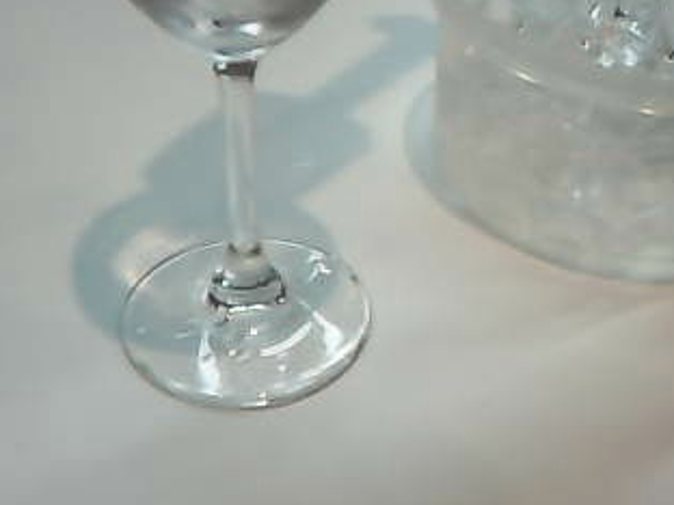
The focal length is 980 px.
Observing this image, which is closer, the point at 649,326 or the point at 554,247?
the point at 649,326

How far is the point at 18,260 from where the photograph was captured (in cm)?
32.0

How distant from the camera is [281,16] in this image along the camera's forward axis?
22.2cm

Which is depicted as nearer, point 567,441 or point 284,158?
point 567,441

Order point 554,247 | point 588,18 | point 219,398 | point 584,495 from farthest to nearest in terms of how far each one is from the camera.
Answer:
point 588,18, point 554,247, point 219,398, point 584,495

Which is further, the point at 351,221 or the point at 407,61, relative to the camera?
the point at 407,61

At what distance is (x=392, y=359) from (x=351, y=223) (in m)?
0.066

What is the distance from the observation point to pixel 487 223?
0.335 meters

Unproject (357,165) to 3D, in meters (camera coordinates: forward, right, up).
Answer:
(0.365, 0.008, 0.033)

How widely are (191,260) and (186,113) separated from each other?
96 mm

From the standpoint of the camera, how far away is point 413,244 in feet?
1.079

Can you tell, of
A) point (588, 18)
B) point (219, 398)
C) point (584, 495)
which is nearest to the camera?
point (584, 495)

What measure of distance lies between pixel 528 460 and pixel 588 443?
18 millimetres

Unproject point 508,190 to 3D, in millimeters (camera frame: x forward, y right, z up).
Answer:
(319, 57, 20)

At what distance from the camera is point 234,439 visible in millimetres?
264

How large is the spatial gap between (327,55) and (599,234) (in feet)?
0.566

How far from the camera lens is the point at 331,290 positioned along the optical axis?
11.96 inches

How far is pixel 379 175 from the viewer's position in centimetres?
36.0

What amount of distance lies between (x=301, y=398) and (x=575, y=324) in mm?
89

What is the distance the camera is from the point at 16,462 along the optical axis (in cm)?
25.7

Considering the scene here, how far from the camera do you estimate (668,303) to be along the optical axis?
0.307m

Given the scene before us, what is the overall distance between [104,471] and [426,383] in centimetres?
8.9

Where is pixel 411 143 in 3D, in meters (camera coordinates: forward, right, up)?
(0.378, 0.029, 0.042)
